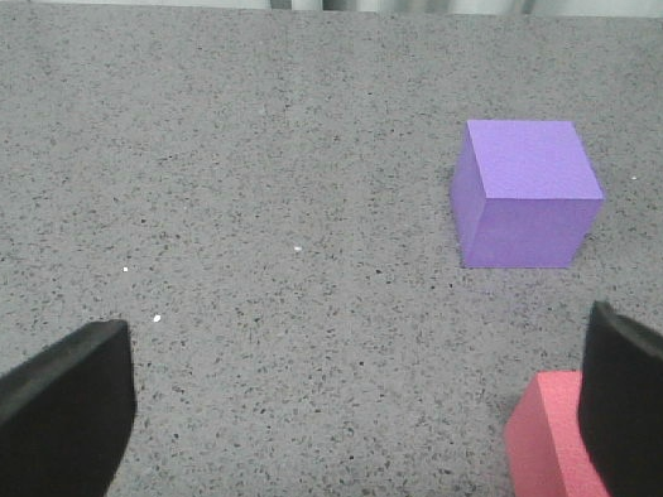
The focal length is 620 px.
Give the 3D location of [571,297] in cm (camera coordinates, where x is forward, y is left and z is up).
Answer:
(34.1, -13.3, -2.7)

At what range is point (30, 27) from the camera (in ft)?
1.612

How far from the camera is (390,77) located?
466 mm

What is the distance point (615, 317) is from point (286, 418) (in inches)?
8.68

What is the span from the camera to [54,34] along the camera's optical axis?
48.6 cm

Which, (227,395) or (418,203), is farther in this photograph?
(418,203)

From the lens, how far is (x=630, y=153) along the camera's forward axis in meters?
0.419

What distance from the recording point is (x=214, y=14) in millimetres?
511

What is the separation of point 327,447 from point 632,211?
0.794 ft

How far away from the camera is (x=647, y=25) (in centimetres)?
52.1

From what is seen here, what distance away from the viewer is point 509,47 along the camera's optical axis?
0.496 meters

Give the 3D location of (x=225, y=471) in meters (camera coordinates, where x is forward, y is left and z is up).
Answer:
(0.282, 0.046, -0.098)

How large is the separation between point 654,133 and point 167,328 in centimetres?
35.5

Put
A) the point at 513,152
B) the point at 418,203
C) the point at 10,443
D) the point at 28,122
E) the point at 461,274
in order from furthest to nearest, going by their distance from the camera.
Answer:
1. the point at 28,122
2. the point at 418,203
3. the point at 461,274
4. the point at 513,152
5. the point at 10,443

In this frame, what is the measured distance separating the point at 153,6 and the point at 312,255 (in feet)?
0.961

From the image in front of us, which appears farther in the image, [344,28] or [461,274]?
[344,28]

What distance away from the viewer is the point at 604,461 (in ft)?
0.324

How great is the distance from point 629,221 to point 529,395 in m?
0.178

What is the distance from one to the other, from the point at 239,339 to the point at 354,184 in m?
0.128

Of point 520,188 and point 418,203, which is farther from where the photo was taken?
point 418,203

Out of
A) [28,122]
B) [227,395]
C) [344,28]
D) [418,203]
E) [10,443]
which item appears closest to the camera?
[10,443]

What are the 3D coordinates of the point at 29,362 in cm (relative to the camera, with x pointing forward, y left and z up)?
(8.7, 4.0, -1.5)

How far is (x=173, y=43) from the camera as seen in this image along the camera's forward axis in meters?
0.484
